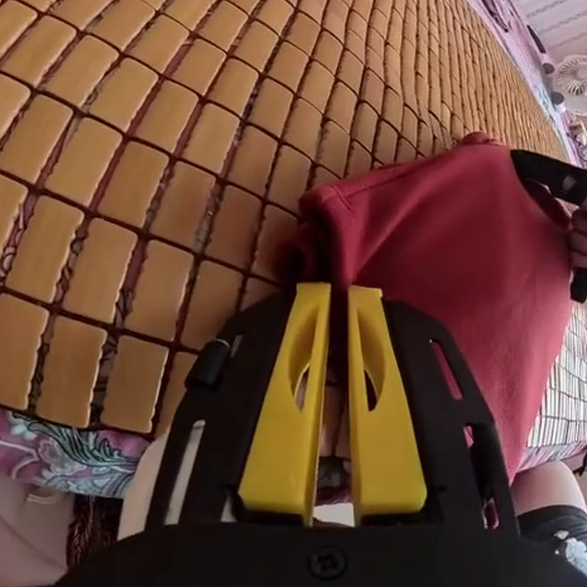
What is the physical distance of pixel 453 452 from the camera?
2.58 inches

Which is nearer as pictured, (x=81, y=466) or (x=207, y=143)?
(x=81, y=466)

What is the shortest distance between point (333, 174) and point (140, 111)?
0.400 ft

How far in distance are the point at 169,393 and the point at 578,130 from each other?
1.68m

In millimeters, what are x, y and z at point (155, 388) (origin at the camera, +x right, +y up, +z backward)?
(-59, -40, -143)

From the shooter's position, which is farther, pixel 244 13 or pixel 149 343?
pixel 244 13

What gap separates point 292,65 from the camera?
0.693 ft

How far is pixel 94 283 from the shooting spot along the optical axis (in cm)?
13.5

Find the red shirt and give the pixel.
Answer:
(458, 260)

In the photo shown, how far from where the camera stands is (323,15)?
9.49 inches

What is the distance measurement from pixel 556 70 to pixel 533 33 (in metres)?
0.36

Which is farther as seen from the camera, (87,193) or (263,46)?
(263,46)

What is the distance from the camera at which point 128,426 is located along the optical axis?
0.14m

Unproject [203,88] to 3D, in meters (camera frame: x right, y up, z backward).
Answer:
(-0.052, 0.111, -0.174)

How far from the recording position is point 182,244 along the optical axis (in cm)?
15.9

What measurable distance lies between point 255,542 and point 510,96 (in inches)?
31.85

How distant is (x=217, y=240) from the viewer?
0.17 metres

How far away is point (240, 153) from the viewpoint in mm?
181
